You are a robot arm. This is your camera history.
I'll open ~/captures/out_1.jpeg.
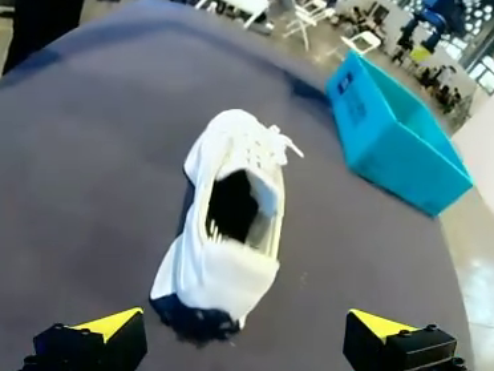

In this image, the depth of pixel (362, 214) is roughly 443 mm.
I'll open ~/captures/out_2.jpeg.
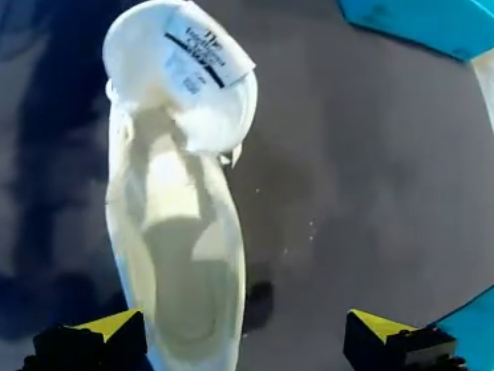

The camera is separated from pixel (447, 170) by 321 mm.
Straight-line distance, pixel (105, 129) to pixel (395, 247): 328 mm.
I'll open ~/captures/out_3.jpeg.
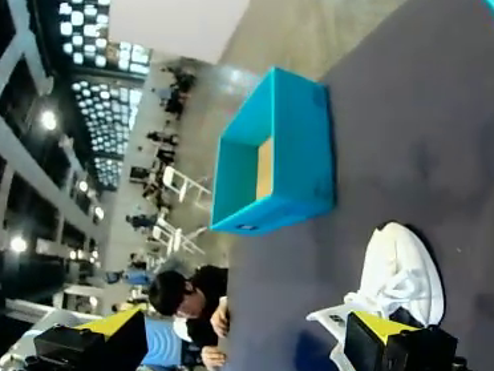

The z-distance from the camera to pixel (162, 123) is 6577 mm.
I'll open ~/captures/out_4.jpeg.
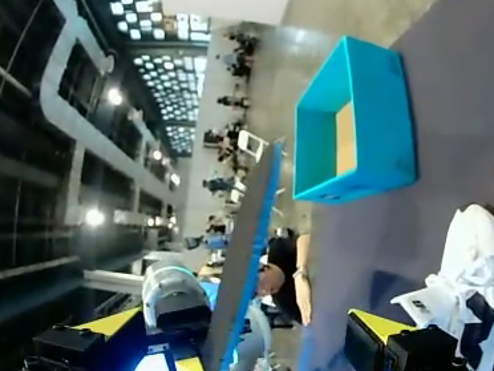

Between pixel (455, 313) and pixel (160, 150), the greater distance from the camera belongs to pixel (160, 150).
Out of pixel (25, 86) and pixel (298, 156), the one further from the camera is pixel (25, 86).
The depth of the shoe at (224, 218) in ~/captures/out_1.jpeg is 262 mm.
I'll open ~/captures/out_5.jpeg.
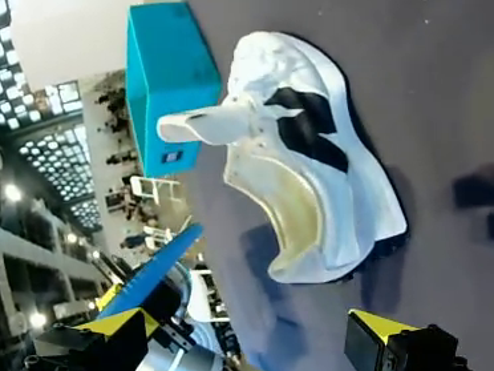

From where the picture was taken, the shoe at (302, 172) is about 210 mm away.
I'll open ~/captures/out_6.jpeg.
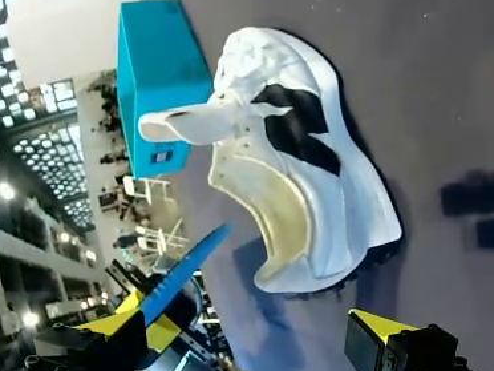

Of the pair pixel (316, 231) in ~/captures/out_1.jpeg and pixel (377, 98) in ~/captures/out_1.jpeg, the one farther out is pixel (377, 98) in ~/captures/out_1.jpeg.
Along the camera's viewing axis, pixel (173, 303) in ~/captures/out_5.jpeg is 273 mm out.
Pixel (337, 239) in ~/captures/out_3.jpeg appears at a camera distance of 490 mm.
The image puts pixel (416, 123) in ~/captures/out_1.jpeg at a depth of 740 mm.
